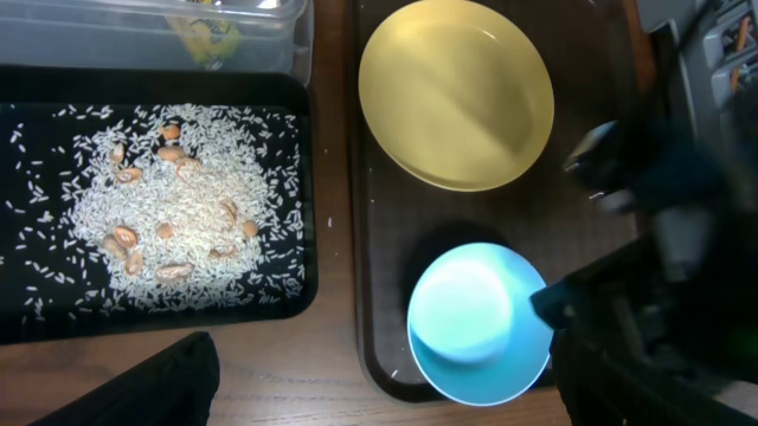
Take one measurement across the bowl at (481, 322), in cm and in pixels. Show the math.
Real span: about 12.0 cm
Edge pixels: (466, 243), (490, 405)
Span in pixels = sqrt((490 - 466)^2 + (405 - 243)^2) = 164 px
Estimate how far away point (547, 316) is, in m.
0.240
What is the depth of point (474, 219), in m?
0.348
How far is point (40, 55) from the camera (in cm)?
26.7
